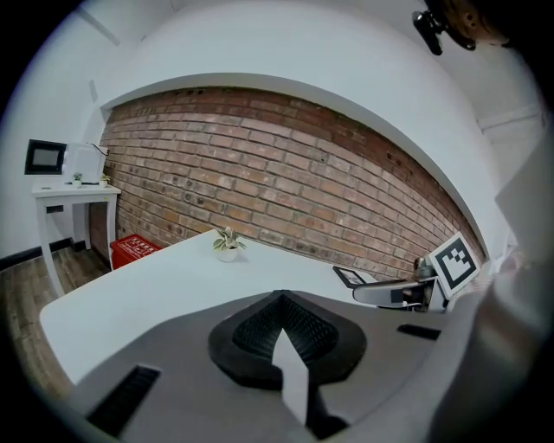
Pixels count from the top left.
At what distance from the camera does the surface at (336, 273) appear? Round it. 19in
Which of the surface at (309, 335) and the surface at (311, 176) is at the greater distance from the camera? The surface at (311, 176)
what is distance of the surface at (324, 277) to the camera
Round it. 17in
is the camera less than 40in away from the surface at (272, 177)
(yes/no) Yes
